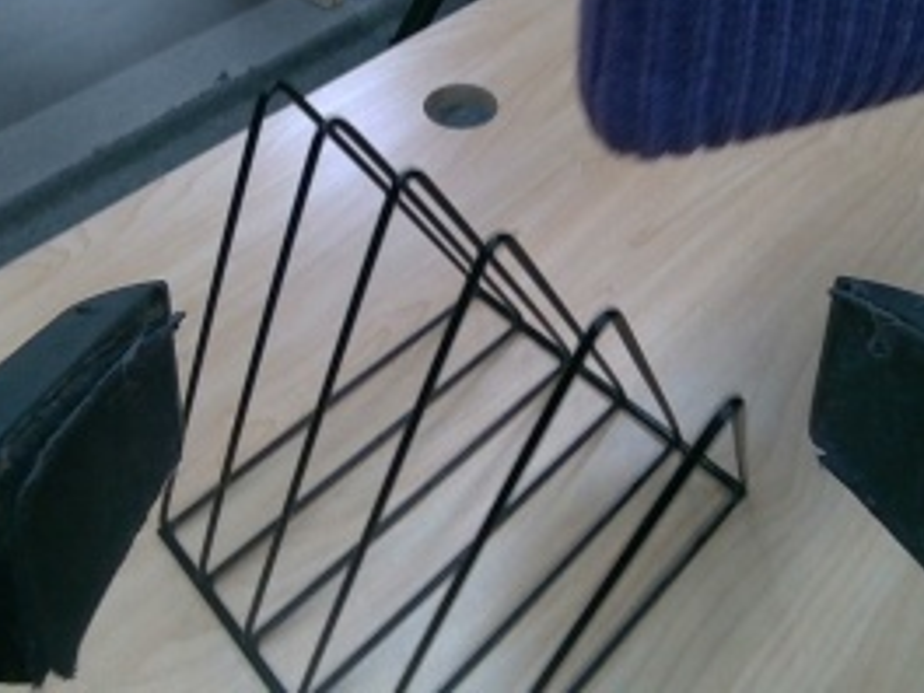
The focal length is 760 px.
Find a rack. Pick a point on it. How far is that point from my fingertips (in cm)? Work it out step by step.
Where the fingertips would meet: pixel (478, 323), depth: about 11.4 cm
Rack: pixel (446, 495), depth: about 32.4 cm
Ahead = object depth - fingertip depth = 32.4 - 11.4 = 21.0 cm
Right of the fingertips: about 0.4 cm
Down from the fingertips: about 8.7 cm
Total distance = sqrt(ahead^2 + right^2 + down^2) = sqrt(21.0^2 + 0.4^2 + 8.7^2) = 22.7 cm
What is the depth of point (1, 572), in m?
0.06
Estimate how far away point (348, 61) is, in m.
1.59
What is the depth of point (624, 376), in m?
0.36
